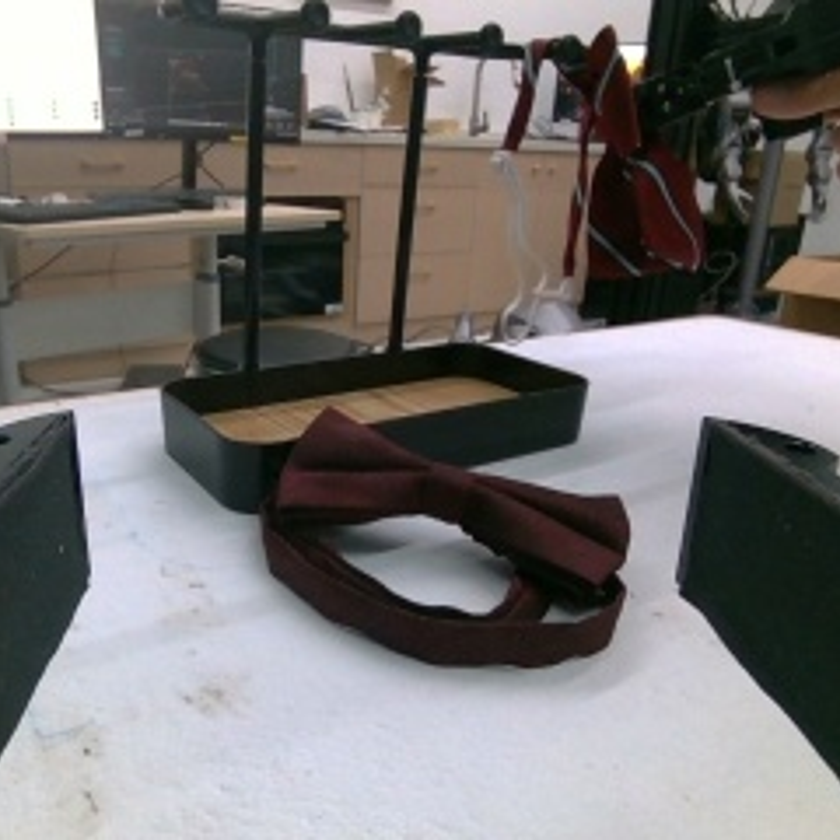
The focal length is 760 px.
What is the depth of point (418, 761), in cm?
17.9
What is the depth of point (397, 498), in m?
0.264
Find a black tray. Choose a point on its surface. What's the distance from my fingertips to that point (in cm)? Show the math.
Where the fingertips would meet: pixel (373, 470), depth ≈ 11.4 cm
Black tray: pixel (491, 418), depth ≈ 34.4 cm
Forward = object depth - fingertip depth = 34.4 - 11.4 = 23.0 cm
Right of the fingertips ≈ 7.3 cm
Down from the fingertips ≈ -0.8 cm
Straight-line distance = √(forward² + right² + down²) = √(23.0² + 7.3² + (-0.8)²) = 24.1 cm
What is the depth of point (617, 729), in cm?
19.0
